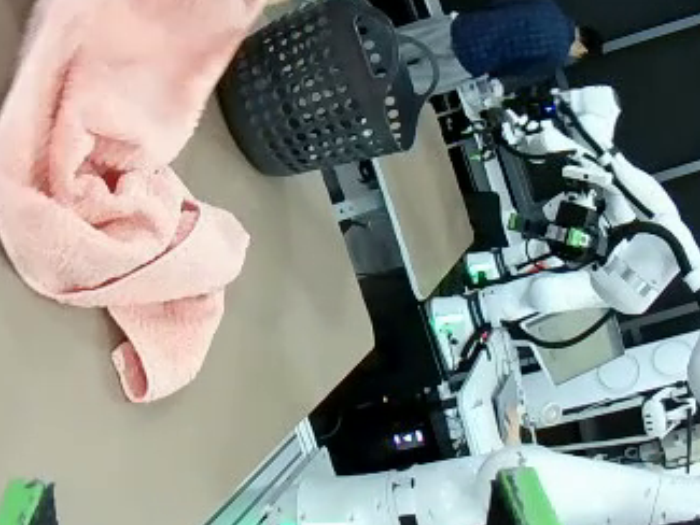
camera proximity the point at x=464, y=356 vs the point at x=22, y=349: point at x=22, y=349
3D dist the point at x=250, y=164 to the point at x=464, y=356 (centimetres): 133.8
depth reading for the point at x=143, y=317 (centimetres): 66.9
